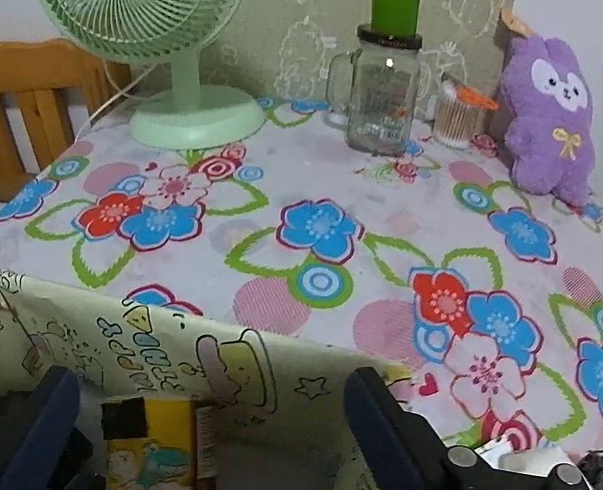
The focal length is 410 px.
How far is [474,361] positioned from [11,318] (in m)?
0.285

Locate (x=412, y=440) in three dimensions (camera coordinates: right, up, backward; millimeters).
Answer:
(26, -42, -81)

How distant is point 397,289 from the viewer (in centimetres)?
30.6

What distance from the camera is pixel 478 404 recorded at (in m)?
0.236

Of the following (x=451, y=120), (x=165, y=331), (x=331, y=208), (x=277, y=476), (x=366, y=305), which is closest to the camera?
(x=165, y=331)

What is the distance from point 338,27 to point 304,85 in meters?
0.102

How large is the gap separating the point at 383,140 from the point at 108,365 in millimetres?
373

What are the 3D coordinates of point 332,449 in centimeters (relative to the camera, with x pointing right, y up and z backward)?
(1.8, -9.4, -17.6)

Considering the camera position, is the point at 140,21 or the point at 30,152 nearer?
the point at 140,21

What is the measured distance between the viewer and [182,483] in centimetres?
13.9

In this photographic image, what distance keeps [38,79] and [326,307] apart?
60.9cm

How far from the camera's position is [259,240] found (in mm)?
334

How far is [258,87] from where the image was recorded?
574mm

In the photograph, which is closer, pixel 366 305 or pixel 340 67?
pixel 366 305

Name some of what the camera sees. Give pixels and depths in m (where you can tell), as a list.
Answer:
- glass jar (381, 95)
- purple plush (548, 121): 0.412 m
- yellow cartoon-printed packet (161, 481): 0.140 m
- paper-lined box (148, 335): 0.151 m
- small cotton-swab container (458, 121): 0.482 m

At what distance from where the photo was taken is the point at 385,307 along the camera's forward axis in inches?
11.48

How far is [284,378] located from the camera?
0.149 metres

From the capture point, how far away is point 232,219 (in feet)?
1.155
